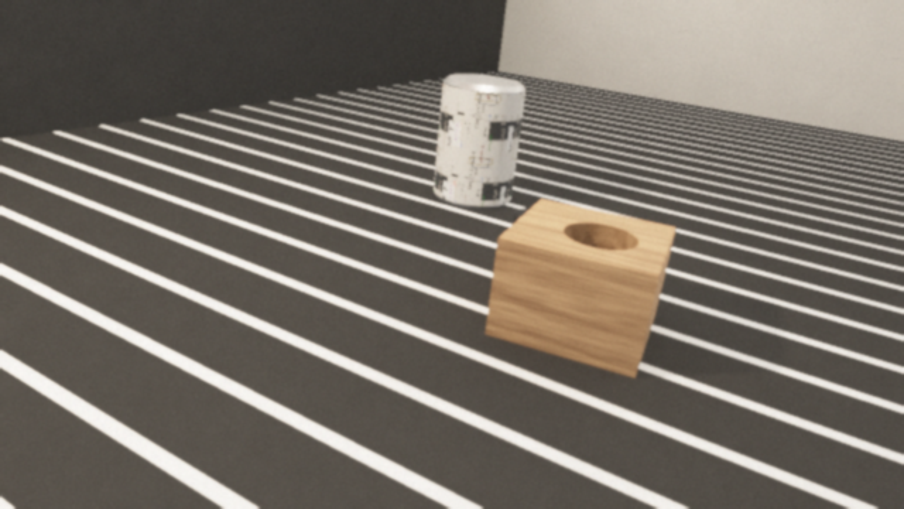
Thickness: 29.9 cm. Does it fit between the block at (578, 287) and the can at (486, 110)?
No.
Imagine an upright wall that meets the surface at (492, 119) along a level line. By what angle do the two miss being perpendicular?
Roughly 90°.
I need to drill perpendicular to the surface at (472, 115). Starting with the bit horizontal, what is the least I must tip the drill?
Roughly 0°.
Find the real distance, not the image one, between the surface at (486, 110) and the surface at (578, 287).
Roughly 25.2 cm.
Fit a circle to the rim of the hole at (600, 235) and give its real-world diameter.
Roughly 4.4 cm.
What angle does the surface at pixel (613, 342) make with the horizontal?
Roughly 90°.
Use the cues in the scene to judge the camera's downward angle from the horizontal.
Roughly 23°.
